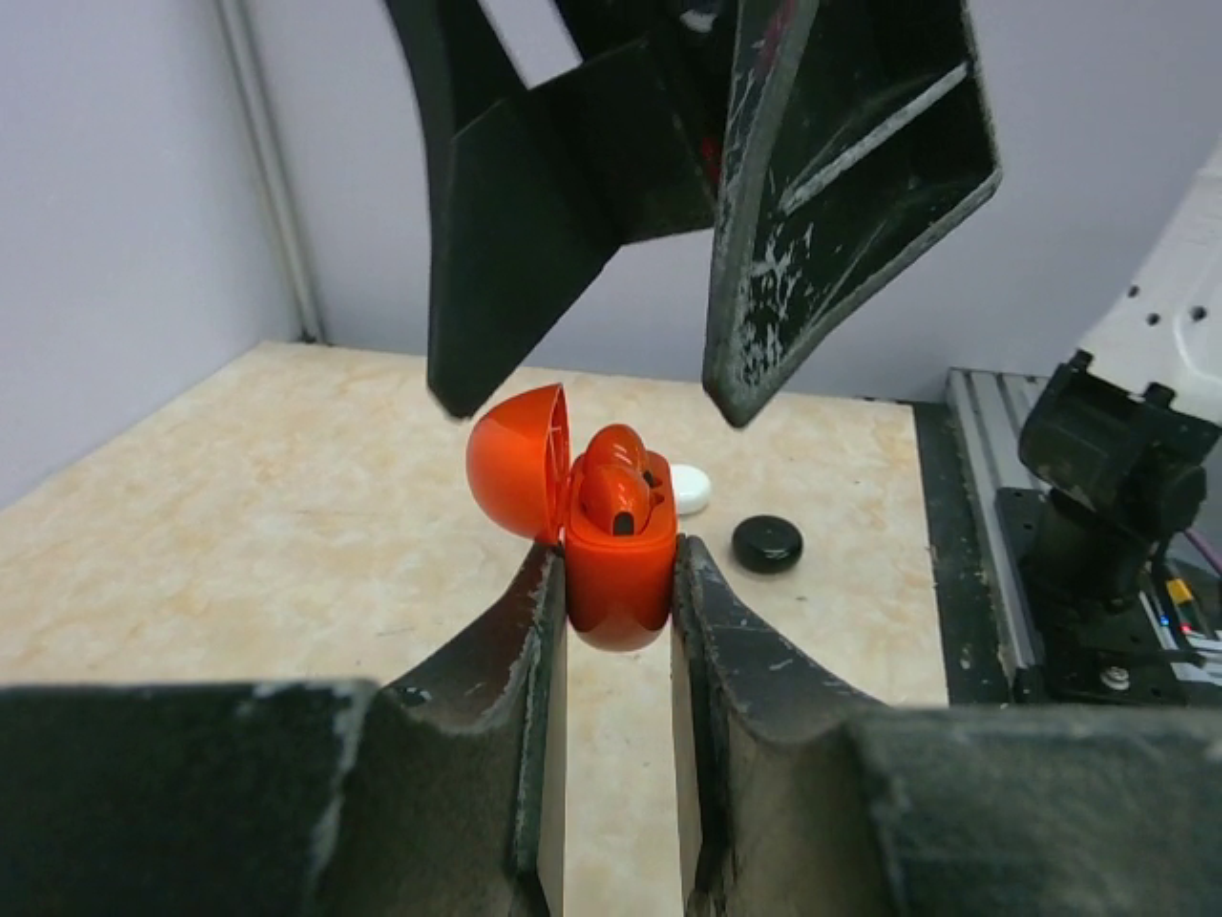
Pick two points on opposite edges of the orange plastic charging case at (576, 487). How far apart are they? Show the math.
Actual size ≈ 4.6 cm
Opposite edges: (509, 400), (667, 606)
Size in the image = √((667 − 509)² + (606 − 400)²) = 260 px
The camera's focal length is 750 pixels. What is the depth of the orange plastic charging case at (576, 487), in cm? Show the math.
Depth = focal length × actual size / size in the image = 750 × 4.6 / 260 = 13.3 cm
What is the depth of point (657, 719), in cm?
41.0
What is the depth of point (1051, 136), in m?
0.618
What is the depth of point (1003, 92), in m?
0.609
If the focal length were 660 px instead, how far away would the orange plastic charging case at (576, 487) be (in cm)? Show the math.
Depth = focal length × actual size / size in the image = 660 × 4.6 / 260 = 11.7 cm
